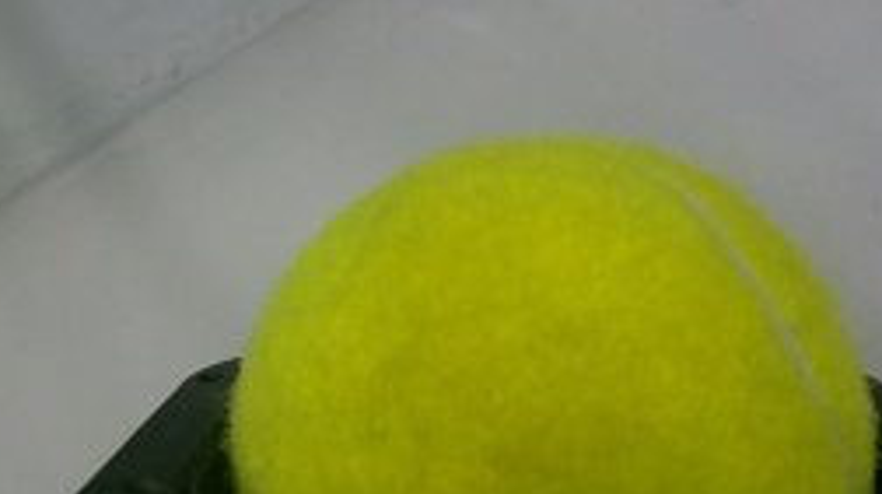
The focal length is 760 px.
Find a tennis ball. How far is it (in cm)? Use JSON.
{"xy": [551, 415], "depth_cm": 6.0}
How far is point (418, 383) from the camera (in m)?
0.06
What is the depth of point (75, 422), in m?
0.14
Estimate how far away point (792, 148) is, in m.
0.14
